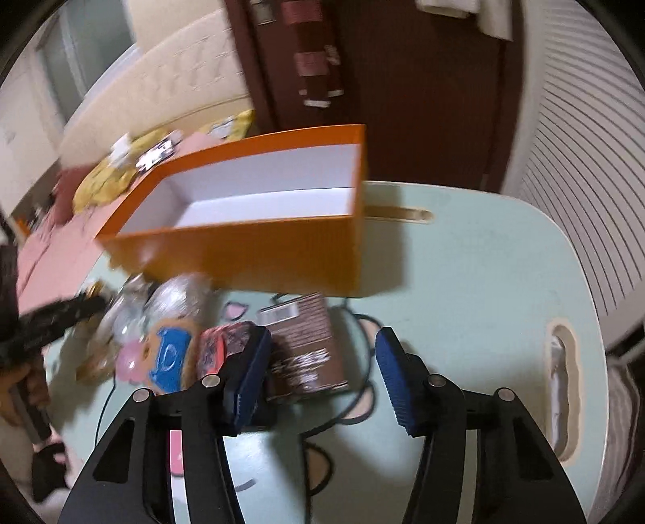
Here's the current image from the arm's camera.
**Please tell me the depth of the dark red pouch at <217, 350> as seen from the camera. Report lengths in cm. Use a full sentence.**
The camera is separated from the dark red pouch at <217, 350> by 11.8 cm.

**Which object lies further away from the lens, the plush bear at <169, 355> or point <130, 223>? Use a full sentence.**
In terms of distance to the camera, between the plush bear at <169, 355> and point <130, 223> the larger belongs to point <130, 223>.

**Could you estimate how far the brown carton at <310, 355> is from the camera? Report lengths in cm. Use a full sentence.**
In camera coordinates, the brown carton at <310, 355> has a depth of 11.6 cm.

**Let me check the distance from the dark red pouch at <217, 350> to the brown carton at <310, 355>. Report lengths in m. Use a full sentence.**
The Euclidean distance from the dark red pouch at <217, 350> to the brown carton at <310, 355> measures 0.050 m.

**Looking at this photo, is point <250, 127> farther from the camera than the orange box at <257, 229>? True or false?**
True

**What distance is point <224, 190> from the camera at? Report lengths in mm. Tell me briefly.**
Point <224, 190> is at a depth of 250 mm.

